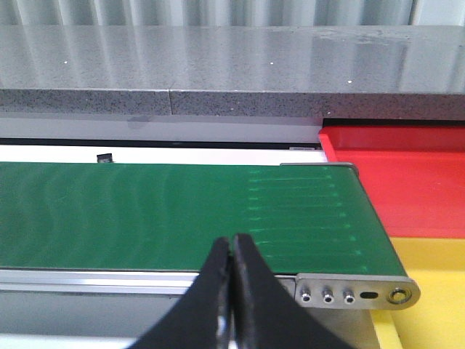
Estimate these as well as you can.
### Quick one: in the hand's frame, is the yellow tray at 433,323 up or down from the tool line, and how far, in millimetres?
down by 144 mm

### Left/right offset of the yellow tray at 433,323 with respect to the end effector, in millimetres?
right by 155 mm

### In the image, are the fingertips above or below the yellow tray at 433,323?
above

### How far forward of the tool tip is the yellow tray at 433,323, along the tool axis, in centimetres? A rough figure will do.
12 cm

